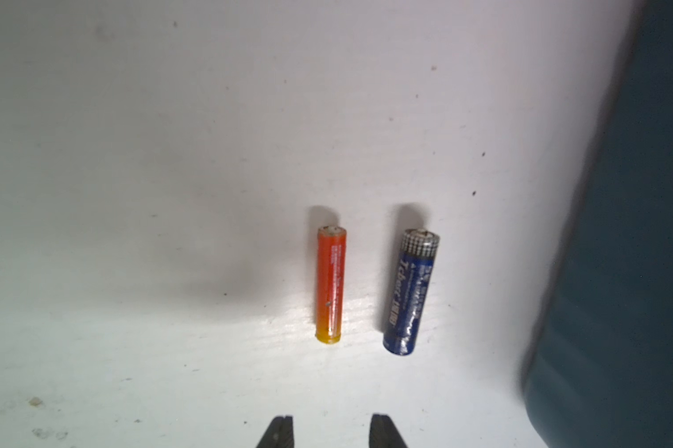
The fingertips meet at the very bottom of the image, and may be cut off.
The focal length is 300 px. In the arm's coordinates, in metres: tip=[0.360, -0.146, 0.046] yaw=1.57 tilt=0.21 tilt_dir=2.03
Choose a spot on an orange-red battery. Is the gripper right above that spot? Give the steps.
Orange-red battery: pixel (331, 235)
Spot straight below the gripper: (319, 354)
Offset right in the image ≈ 0.004 m
Offset up in the image ≈ 0.053 m
Image right, in the arm's axes = (cos(yaw), sin(yaw)) = (cos(1.57), sin(1.57)) = (0.001, 1.000)
Image up, in the arm's axes = (-sin(yaw), cos(yaw)) = (-1.000, 0.001)
Move = offset right × image right + offset up × image up = 0.004 × (0.001, 1.000) + 0.053 × (-1.000, 0.001) = (-0.053, 0.004) m
Goal = tip + move = (0.360, -0.146) + (-0.053, 0.004) = (0.307, -0.142) m
Distance to move = √((-0.053)² + 0.004²) = 0.053 m
Lined up (within 0.02 m)? 0.053 ≥ 0.02, so no
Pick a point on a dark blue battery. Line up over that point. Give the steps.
Dark blue battery: pixel (419, 242)
Spot straight below the gripper: (319, 354)
Offset right in the image ≈ 0.035 m
Offset up in the image ≈ 0.049 m
Image right, in the arm's axes = (cos(yaw), sin(yaw)) = (cos(1.57), sin(1.57)) = (0.001, 1.000)
Image up, in the arm's axes = (-sin(yaw), cos(yaw)) = (-1.000, 0.001)
Move = offset right × image right + offset up × image up = 0.035 × (0.001, 1.000) + 0.049 × (-1.000, 0.001) = (-0.049, 0.035) m
Goal = tip + move = (0.360, -0.146) + (-0.049, 0.035) = (0.311, -0.111) m
Distance to move = √((-0.049)² + 0.035²) = 0.060 m
Lined up before moving (within 0.02 m)? 0.060 ≥ 0.02, so no
